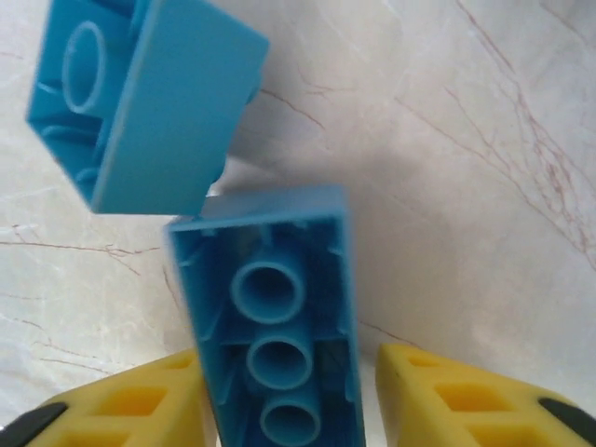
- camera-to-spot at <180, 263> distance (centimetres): 6.5
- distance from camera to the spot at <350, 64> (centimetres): 7.3
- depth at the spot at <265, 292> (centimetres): 7.2
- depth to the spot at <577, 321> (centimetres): 8.7
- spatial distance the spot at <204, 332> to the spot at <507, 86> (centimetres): 7.7
